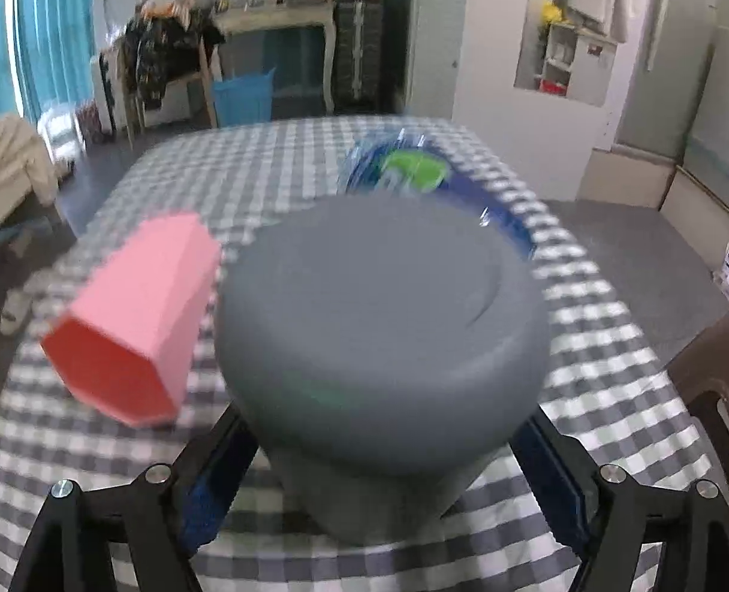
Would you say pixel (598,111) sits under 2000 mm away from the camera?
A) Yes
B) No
A
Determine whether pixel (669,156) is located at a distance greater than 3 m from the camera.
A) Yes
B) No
B
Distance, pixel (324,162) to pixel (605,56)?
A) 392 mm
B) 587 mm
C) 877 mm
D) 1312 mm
D
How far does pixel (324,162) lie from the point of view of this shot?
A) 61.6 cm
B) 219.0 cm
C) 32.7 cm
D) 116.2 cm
C
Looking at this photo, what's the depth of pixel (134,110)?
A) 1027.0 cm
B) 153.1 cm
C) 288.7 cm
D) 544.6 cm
B
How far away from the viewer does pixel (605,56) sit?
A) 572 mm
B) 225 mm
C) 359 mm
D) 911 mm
D
